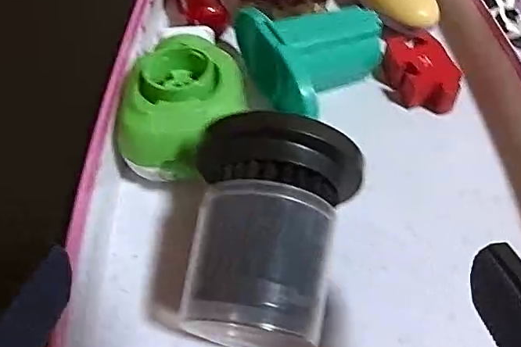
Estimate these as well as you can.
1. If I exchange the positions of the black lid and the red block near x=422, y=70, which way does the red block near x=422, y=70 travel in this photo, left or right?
left
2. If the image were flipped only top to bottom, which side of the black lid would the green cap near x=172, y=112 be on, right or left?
left
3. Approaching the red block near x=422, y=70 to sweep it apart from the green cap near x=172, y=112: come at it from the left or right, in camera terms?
left
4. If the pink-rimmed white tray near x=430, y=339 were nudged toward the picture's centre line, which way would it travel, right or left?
left
